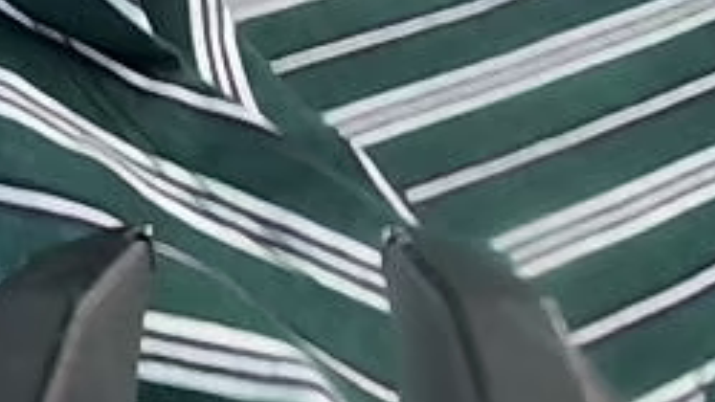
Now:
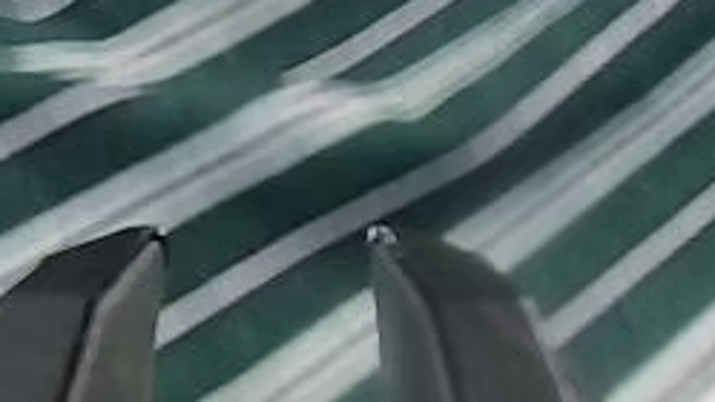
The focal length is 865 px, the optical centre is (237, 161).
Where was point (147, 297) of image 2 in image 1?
on the gripper
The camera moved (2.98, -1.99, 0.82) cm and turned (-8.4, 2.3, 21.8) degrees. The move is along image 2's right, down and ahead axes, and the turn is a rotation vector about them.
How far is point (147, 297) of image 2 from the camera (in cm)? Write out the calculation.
In image 1: it moves with the camera, so can't triangulate
Depth ≈ 8.5 cm
